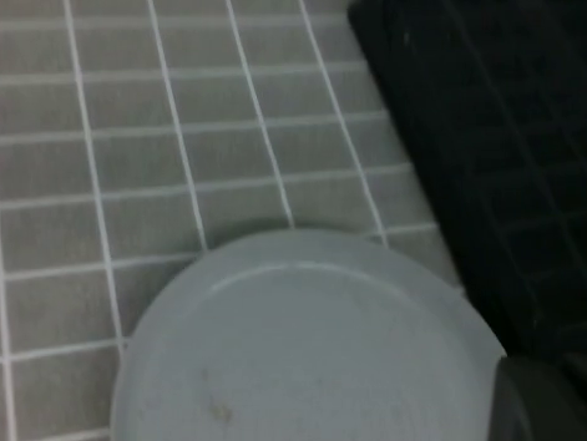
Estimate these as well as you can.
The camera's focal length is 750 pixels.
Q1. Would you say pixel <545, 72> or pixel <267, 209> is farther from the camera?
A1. pixel <545, 72>

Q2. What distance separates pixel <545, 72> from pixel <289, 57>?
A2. 0.160 metres

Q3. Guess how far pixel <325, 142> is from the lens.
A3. 0.434 metres

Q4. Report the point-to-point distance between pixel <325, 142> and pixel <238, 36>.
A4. 0.090 metres

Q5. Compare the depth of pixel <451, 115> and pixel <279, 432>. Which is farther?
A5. pixel <451, 115>

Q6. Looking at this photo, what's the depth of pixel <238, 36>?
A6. 0.462 metres

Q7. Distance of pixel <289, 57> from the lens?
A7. 0.462 metres

